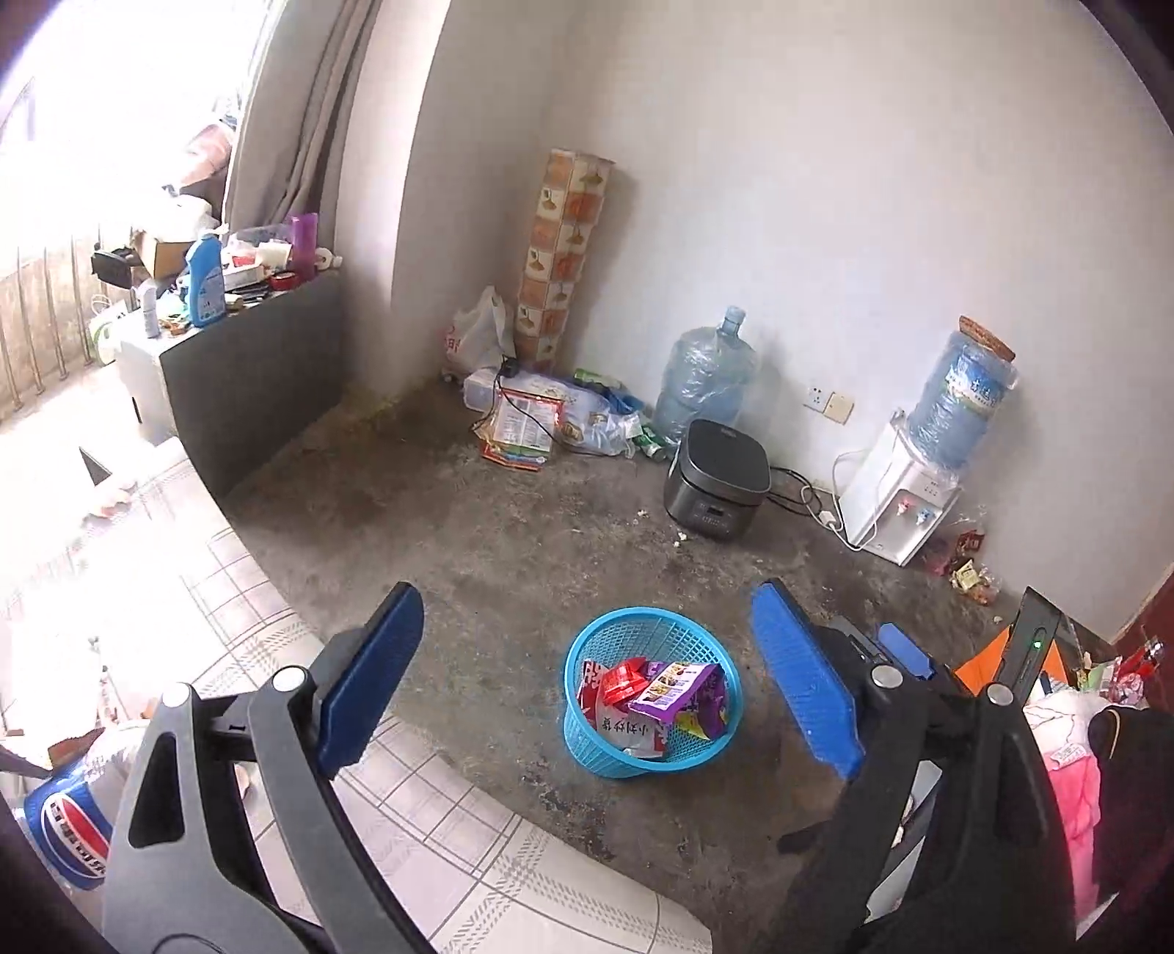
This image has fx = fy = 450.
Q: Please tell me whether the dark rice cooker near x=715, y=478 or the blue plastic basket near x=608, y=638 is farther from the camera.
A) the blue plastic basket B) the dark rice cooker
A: B
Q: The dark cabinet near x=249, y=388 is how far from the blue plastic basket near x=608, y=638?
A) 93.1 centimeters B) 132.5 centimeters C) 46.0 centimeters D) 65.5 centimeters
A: A
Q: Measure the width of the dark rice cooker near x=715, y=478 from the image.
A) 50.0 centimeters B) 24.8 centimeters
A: B
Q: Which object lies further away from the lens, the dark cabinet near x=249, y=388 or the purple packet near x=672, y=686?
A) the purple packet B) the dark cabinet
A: B
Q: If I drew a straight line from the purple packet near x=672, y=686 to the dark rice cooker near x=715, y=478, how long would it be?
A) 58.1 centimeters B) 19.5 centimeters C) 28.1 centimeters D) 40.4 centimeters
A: A
